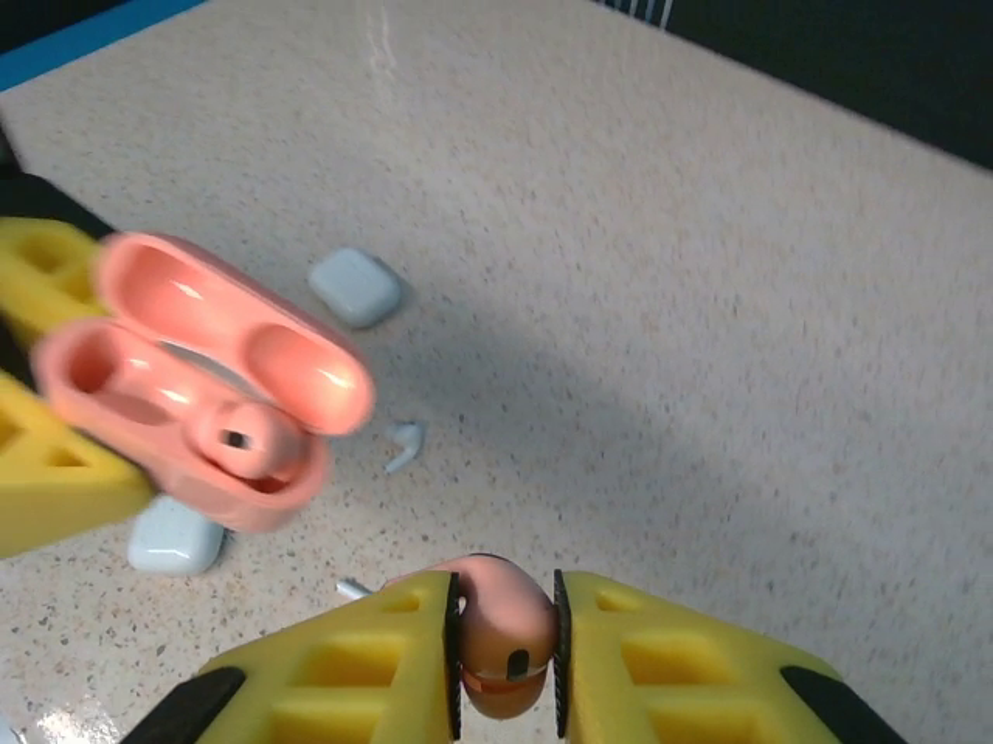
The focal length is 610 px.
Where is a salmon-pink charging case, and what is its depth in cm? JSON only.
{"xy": [149, 403], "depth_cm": 12.4}
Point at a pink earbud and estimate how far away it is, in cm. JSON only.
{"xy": [253, 440], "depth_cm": 11.6}
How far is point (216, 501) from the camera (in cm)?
12.6
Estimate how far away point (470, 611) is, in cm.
8.3
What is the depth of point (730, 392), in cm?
37.4
